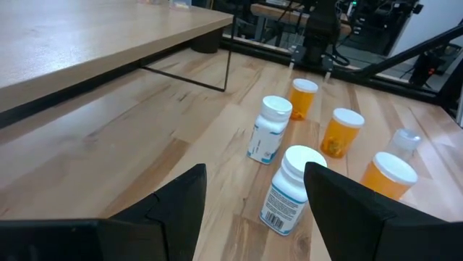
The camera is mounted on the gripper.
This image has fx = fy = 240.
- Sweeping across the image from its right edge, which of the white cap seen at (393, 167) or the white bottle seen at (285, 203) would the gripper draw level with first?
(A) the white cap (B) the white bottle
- A
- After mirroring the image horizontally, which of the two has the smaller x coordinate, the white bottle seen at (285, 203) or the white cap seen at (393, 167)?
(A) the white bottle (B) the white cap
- B
